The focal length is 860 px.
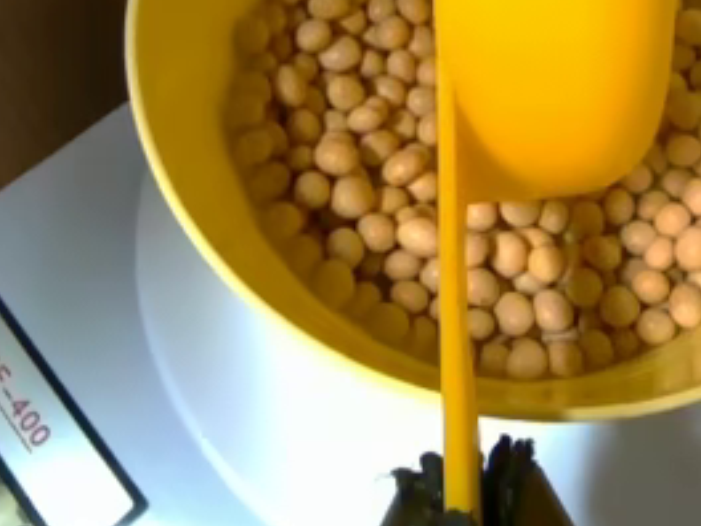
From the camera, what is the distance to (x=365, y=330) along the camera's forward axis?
0.445ft

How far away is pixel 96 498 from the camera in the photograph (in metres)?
0.167

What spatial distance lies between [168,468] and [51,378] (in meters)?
0.030

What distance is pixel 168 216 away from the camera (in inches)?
6.57

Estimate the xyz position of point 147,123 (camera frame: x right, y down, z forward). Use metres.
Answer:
(-0.028, -0.019, 0.123)

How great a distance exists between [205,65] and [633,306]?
80 mm

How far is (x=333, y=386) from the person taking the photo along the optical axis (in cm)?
15.1

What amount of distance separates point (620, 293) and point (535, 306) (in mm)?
15

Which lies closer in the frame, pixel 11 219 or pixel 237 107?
pixel 237 107

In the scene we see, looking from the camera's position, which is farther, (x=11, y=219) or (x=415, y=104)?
(x=11, y=219)

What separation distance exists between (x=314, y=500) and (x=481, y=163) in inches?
2.64

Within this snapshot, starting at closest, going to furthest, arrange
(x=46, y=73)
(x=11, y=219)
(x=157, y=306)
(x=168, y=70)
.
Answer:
(x=168, y=70), (x=157, y=306), (x=11, y=219), (x=46, y=73)

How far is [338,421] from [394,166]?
4.5 centimetres

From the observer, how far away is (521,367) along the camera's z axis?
0.140 m

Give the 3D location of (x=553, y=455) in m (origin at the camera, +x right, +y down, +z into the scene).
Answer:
(0.035, 0.032, 0.144)

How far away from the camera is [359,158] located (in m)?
0.146

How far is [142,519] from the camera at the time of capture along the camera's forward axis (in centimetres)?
16.5

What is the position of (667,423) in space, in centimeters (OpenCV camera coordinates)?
(5.4, 2.7, 14.2)

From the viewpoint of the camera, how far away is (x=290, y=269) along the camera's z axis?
0.136 metres

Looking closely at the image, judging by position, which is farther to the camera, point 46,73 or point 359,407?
point 46,73

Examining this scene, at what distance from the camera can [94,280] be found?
17.9 centimetres

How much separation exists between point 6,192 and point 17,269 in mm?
17

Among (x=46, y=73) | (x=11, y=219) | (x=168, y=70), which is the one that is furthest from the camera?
(x=46, y=73)
